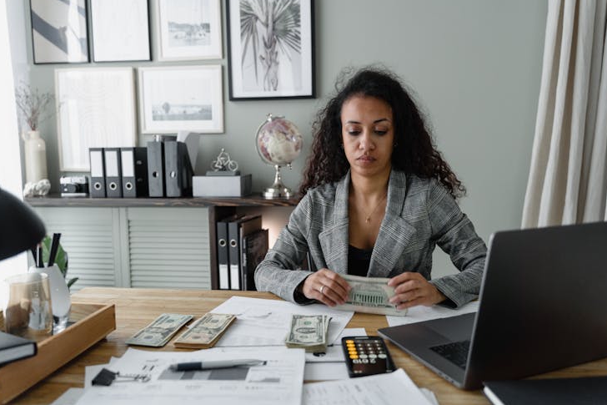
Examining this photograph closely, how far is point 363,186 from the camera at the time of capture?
5.43 ft

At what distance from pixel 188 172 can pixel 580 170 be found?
1971mm

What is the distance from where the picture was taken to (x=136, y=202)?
99.0 inches

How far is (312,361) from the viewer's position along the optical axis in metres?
0.91

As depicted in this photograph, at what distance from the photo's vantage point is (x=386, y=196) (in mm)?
1649

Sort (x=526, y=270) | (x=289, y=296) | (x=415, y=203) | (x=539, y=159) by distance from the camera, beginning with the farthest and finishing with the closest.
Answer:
(x=539, y=159) → (x=415, y=203) → (x=289, y=296) → (x=526, y=270)

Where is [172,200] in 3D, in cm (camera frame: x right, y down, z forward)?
(-67, -1, 248)

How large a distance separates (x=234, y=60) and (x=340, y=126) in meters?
1.16

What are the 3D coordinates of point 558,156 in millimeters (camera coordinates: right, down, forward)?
(1240, -223, 2355)

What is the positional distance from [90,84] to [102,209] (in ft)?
2.53

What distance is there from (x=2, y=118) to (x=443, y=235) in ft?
7.82

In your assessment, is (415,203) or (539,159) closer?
(415,203)

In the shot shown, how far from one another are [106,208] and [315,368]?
2.06 m

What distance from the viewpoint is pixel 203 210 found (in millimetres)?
2521

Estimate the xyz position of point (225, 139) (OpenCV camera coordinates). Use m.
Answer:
(-0.45, -0.36, 2.78)

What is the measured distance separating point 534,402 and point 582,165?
1987mm

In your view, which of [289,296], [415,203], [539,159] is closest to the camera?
[289,296]

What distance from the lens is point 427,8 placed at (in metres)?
2.55

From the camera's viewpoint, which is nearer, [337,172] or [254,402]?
[254,402]

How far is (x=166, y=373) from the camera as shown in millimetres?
860

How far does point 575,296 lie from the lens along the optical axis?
772mm

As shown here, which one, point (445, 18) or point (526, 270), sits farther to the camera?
point (445, 18)

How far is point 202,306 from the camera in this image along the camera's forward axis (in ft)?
4.10
